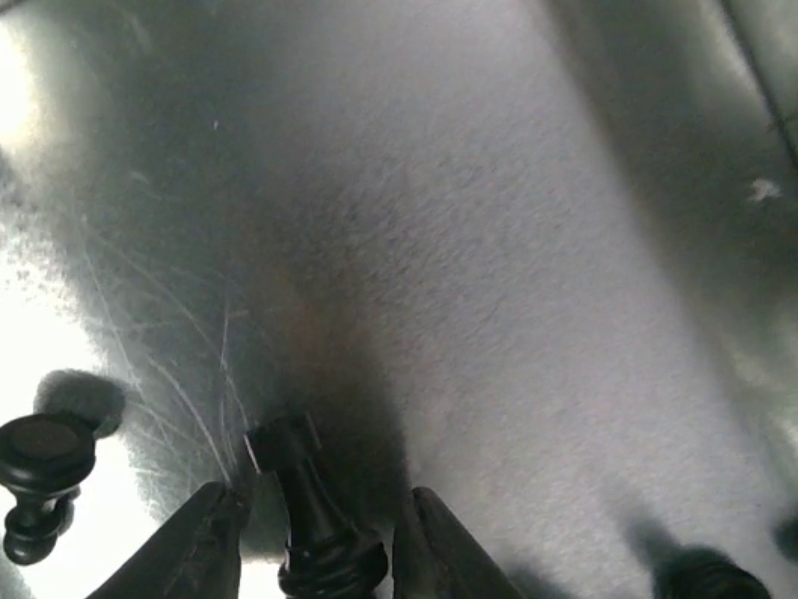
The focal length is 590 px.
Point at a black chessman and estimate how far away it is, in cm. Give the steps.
Position in the image: (334, 568)
Opposite edges: (285, 555), (377, 534)
Span in the image = sqrt((377 - 285)^2 + (555 - 534)^2) = 94 px
Physical span: about 1.5 cm
Distance from the camera = focal length * physical span / span in the image = 590 * 1.5 / 94 = 9.4 cm
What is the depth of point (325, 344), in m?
0.099
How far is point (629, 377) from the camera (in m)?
0.098
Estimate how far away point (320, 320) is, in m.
0.099
